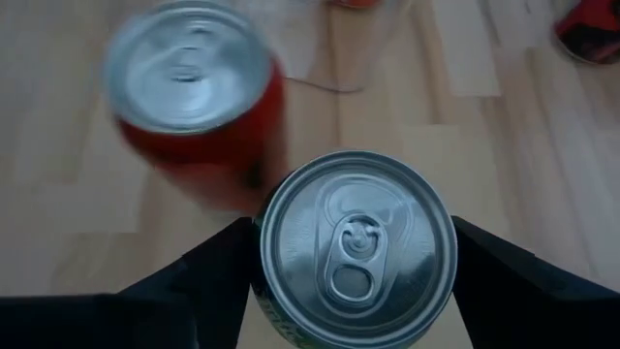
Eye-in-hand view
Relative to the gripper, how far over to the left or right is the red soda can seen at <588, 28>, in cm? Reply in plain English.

The left-right offset of the red soda can seen at <588, 28> with respect to the end effector is 20.7 cm to the right.

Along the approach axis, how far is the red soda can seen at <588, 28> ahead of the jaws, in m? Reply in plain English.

The forward distance from the fingertips along the approach axis to the red soda can seen at <588, 28> is 0.179 m.

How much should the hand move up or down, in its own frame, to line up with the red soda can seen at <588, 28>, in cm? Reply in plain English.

The up/down move of the end effector in its own frame that lines it up with the red soda can seen at <588, 28> is 7.9 cm up.

